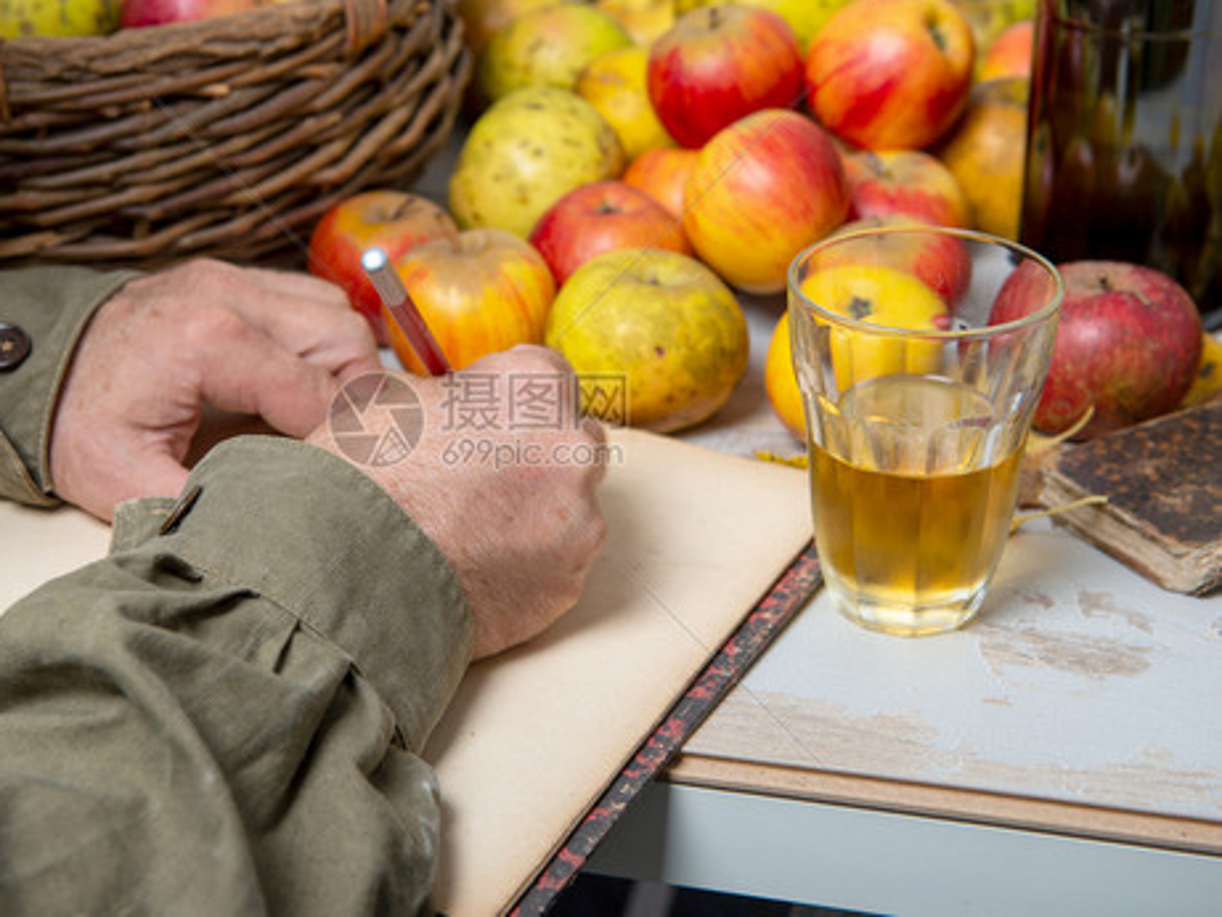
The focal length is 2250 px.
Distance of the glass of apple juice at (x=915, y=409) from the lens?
66.2 cm
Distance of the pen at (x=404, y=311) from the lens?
69.9 cm
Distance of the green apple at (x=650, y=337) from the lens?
77.7 cm
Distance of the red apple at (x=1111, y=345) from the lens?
74.9 cm
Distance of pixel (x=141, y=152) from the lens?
82.9 cm
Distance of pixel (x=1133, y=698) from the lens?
64.9 cm
